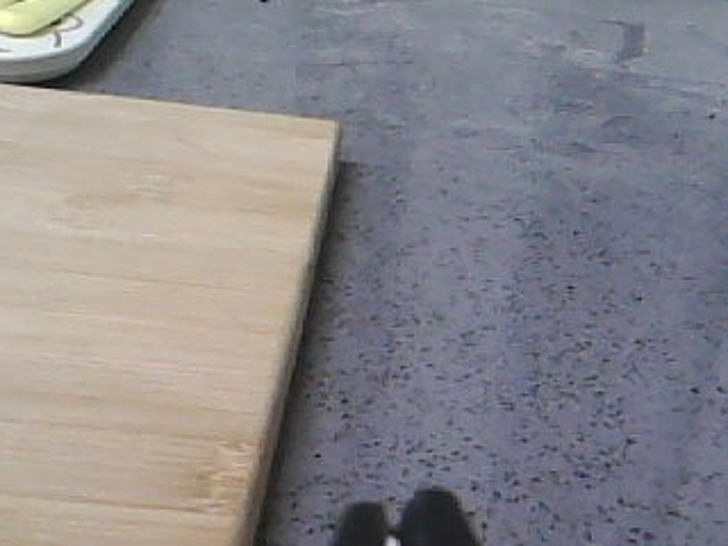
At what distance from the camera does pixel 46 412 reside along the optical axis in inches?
9.26

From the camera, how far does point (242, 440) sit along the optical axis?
0.760ft

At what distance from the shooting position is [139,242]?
0.307m

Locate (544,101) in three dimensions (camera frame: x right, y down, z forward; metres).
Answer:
(0.081, -0.077, 0.502)

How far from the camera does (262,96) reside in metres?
0.475

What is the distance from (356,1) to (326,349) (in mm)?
374

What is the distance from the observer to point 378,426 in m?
0.269

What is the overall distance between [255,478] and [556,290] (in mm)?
145

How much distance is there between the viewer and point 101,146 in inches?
14.29

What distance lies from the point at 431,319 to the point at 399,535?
0.213 m

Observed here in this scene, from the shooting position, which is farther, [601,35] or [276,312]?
[601,35]

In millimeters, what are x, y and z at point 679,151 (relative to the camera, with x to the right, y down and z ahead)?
(130, -50, 459)

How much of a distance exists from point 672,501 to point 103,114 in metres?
0.234

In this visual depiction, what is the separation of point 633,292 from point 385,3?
0.335 metres

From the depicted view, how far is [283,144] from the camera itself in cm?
37.8

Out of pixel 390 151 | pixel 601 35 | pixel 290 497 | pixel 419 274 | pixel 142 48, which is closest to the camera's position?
pixel 290 497

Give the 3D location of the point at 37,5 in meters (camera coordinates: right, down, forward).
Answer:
(-0.152, -0.125, 0.529)

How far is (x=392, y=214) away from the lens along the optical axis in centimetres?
37.7

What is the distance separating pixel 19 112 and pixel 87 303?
0.133 metres

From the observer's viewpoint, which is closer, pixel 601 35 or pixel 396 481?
pixel 396 481

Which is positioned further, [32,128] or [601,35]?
[601,35]

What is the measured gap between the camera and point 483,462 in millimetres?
260

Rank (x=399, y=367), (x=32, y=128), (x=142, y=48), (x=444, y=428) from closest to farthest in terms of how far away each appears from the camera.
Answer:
(x=444, y=428)
(x=399, y=367)
(x=32, y=128)
(x=142, y=48)
